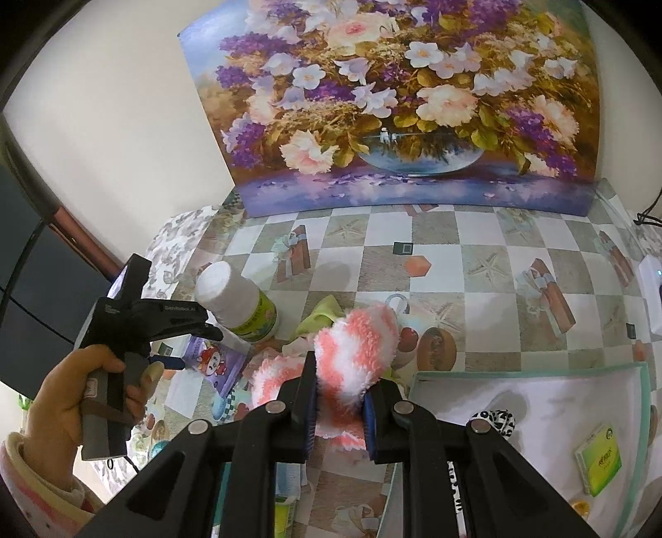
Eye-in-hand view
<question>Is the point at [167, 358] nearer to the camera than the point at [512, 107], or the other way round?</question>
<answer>point at [512, 107]</answer>
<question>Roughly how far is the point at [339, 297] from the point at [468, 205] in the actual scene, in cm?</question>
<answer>23.1</answer>
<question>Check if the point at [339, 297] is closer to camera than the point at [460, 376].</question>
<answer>Nope.</answer>
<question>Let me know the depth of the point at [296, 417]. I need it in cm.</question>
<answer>7.1</answer>
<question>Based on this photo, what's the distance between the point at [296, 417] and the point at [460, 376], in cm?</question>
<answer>18.8</answer>
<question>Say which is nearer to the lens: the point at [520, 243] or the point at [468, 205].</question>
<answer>point at [520, 243]</answer>
